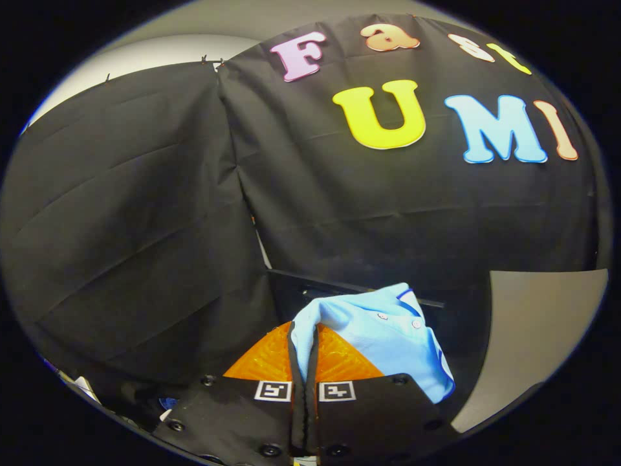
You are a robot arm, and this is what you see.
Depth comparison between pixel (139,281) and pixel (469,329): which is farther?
Pixel (469,329).
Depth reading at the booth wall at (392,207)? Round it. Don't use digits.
Thirty inches.
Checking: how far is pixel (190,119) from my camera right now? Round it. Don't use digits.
Twenty-seven inches.
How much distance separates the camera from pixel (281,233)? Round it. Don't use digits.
Thirty-five inches.
